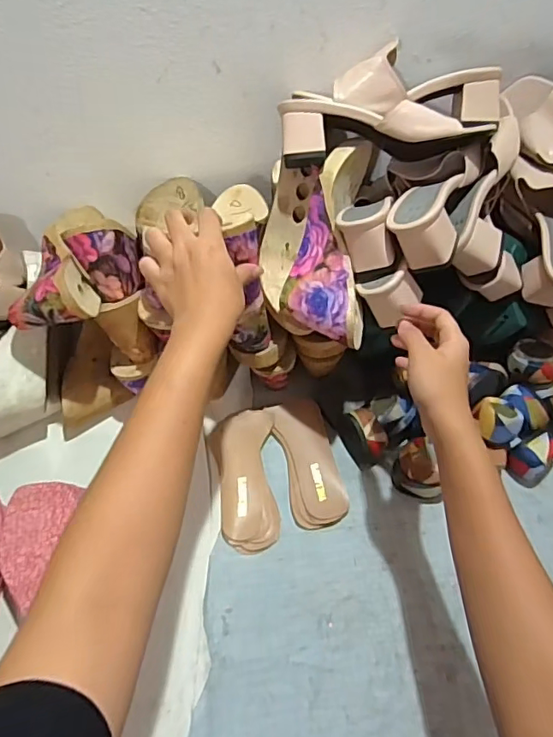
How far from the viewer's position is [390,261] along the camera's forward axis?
53.9 centimetres

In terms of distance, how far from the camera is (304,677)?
21.76 inches

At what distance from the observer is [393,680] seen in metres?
0.551

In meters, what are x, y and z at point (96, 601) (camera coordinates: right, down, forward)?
(-0.098, 0.125, 0.299)

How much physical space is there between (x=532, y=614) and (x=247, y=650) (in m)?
0.303

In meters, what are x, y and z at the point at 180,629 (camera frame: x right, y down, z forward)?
(-0.098, 0.264, 0.566)

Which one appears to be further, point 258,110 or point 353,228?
point 258,110

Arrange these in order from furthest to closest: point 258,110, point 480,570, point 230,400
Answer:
1. point 230,400
2. point 258,110
3. point 480,570

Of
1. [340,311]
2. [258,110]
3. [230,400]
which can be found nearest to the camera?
[340,311]

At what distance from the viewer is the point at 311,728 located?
1.734ft

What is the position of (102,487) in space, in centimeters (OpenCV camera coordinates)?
(-10.9, 7.3, 33.9)

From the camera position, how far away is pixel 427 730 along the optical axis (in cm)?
52.9

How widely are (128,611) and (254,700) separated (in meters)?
0.302

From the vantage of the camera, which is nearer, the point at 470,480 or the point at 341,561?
the point at 470,480

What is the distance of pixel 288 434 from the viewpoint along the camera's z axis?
2.225 ft

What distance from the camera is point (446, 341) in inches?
17.82

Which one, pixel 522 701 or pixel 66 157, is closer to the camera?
pixel 522 701

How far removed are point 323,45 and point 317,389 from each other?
410 millimetres

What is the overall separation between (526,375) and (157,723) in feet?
1.818

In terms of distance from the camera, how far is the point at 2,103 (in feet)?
1.857

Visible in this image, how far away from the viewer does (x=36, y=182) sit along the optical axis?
652 mm

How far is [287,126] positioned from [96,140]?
9.29 inches

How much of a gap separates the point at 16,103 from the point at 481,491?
61.7cm
